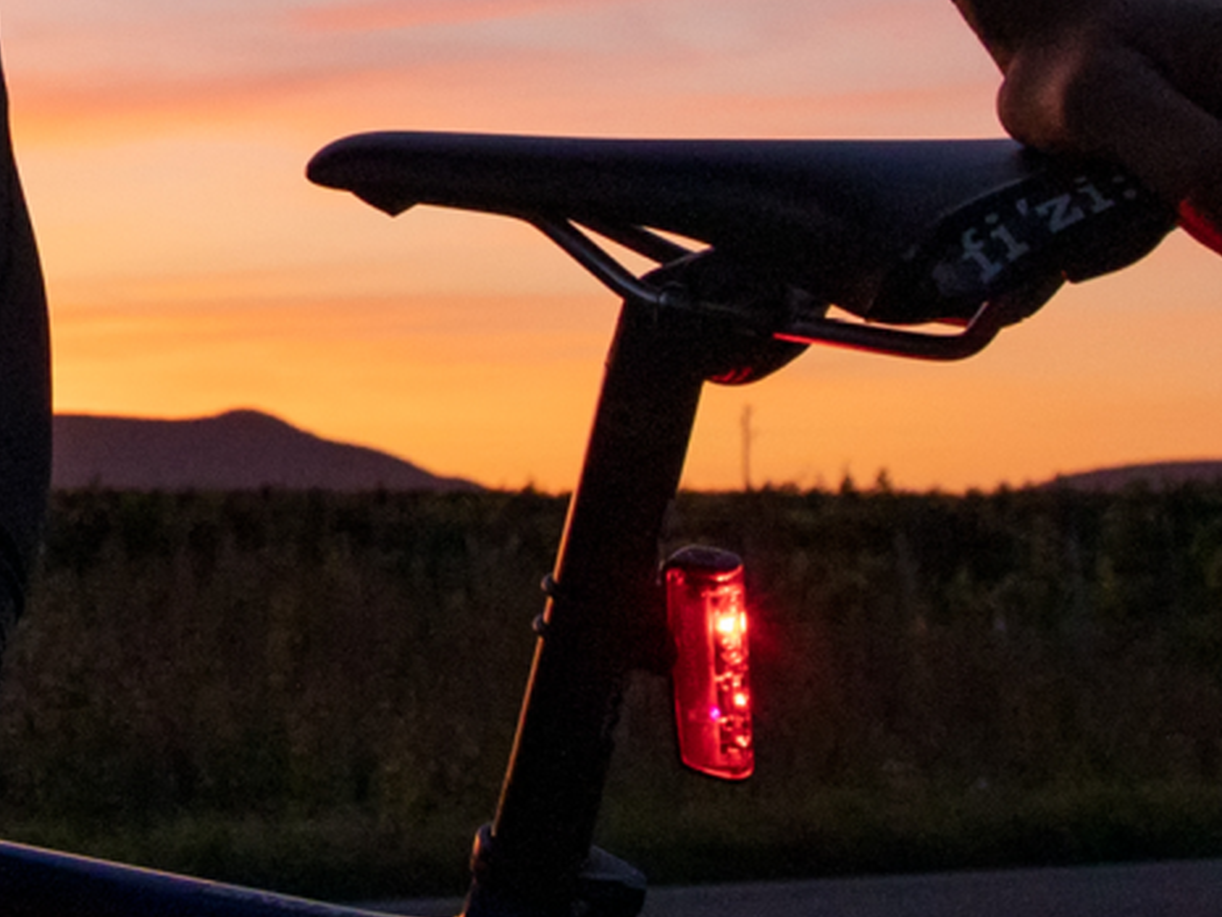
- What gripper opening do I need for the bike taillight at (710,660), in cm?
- About 2.5 centimetres, judging by the image.
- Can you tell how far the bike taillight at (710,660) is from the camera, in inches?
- 51.4 inches.
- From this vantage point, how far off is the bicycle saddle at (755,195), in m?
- 1.198 metres.
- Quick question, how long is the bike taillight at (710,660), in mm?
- around 74 millimetres
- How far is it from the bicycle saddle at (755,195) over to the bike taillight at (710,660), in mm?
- Somewhere around 179 millimetres.
